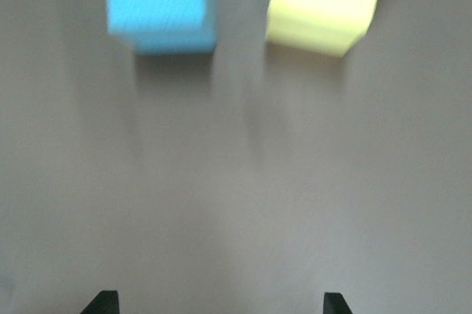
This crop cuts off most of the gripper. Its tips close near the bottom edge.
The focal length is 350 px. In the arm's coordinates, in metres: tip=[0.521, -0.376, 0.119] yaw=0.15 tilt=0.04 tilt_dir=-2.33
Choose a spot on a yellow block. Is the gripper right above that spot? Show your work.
Yellow block: at (322, 2)
Spot straight below the gripper: (235, 238)
Offset right in the picture ≈ 0.061 m
Offset up in the picture ≈ 0.164 m
Picture right, in the arm's axes = (cos(yaw), sin(yaw)) = (cos(0.15), sin(0.15)) = (0.989, 0.149)
Picture up, in the arm's axes = (-sin(yaw), cos(yaw)) = (-0.149, 0.989)
Move = offset right × picture right + offset up × picture up = 0.061 × (0.989, 0.149) + 0.164 × (-0.149, 0.989) = (0.036, 0.171) m
Goal = tip + move = (0.521, -0.376) + (0.036, 0.171) = (0.557, -0.205) m
Distance to move = √(0.036² + 0.171²) = 0.175 m
Lined up (within 0.02 m)? 0.175 ≥ 0.02, so no
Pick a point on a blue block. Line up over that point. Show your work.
Blue block: at (161, 4)
Spot straight below the gripper: (235, 238)
Offset right in the picture ≈ -0.037 m
Offset up in the picture ≈ 0.164 m
Picture right, in the arm's axes = (cos(yaw), sin(yaw)) = (cos(0.15), sin(0.15)) = (0.989, 0.149)
Picture up, in the arm's axes = (-sin(yaw), cos(yaw)) = (-0.149, 0.989)
Move = offset right × picture right + offset up × picture up = -0.037 × (0.989, 0.149) + 0.164 × (-0.149, 0.989) = (-0.061, 0.157) m
Goal = tip + move = (0.521, -0.376) + (-0.061, 0.157) = (0.460, -0.219) m
Distance to move = √((-0.061)² + 0.157²) = 0.168 m
Lined up already (within 0.02 m)? 0.168 ≥ 0.02, so no
